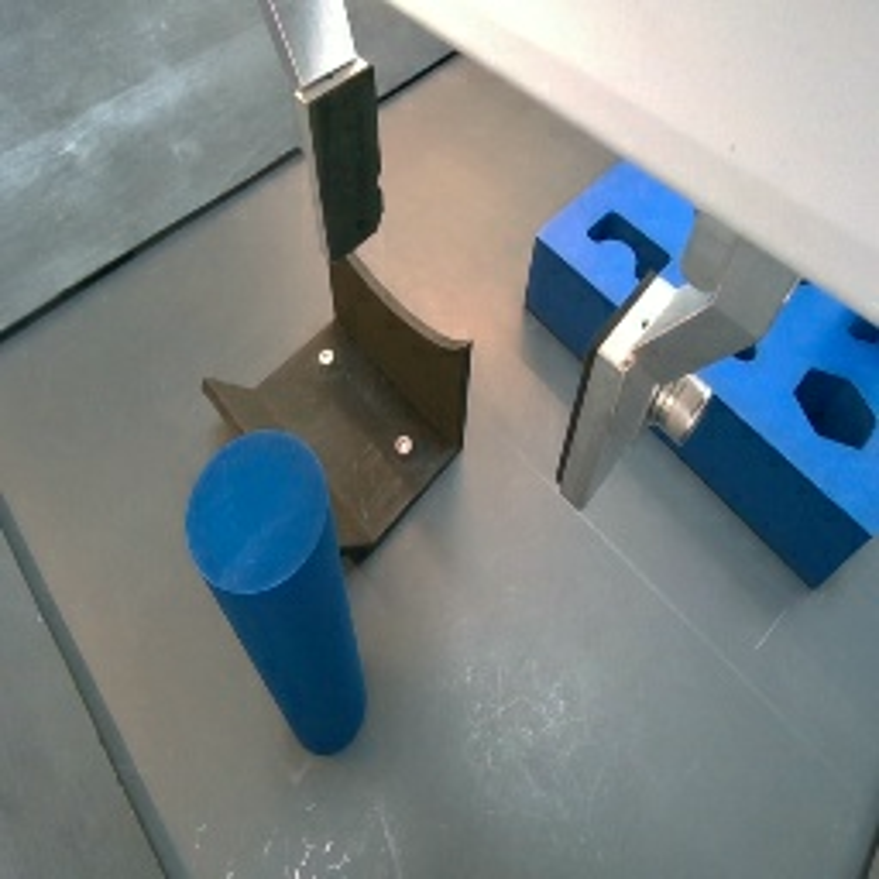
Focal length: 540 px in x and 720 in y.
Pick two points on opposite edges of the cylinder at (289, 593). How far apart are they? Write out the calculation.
Actual size ≈ 3.7 cm
Edge pixels: (222, 607), (340, 583)
Apparent size = sqrt((340 - 222)^2 + (607 - 583)^2) = 120 px
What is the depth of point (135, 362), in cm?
37.4
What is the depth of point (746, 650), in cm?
29.1
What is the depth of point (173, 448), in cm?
34.3
